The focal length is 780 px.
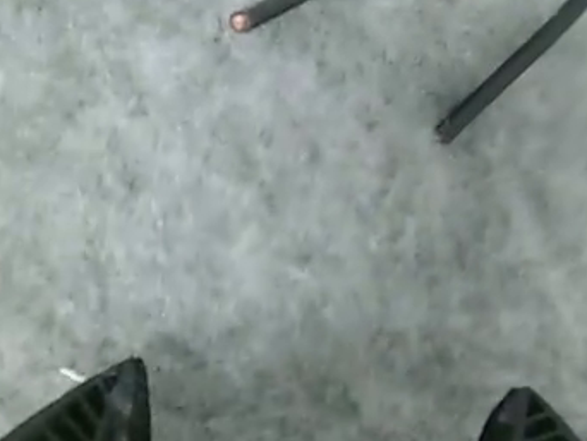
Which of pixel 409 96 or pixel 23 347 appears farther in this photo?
pixel 409 96

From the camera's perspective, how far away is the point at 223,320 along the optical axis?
0.14m

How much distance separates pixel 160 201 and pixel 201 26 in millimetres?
32

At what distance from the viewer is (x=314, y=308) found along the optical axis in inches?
5.80

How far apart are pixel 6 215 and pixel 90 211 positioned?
0.01 meters

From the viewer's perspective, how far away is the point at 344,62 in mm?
150

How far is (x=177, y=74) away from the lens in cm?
13.9

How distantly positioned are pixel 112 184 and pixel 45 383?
37 millimetres

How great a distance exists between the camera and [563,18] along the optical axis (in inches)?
6.46

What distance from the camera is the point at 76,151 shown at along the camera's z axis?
13.3 cm

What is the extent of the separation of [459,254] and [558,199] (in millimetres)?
24

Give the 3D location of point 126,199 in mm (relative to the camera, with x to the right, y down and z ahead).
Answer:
(-29, -4, 135)

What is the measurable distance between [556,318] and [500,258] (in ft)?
0.06

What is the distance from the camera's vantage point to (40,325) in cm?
13.0

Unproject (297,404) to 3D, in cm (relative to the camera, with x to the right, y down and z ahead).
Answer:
(0.1, 3.4, 14.6)

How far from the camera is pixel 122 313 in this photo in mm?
135

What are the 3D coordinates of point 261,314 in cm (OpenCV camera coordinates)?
(-0.6, 1.7, 14.4)

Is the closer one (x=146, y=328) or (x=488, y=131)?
(x=146, y=328)

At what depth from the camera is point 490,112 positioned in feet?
0.52

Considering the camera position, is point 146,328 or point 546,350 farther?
point 546,350

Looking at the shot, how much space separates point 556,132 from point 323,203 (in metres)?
0.05
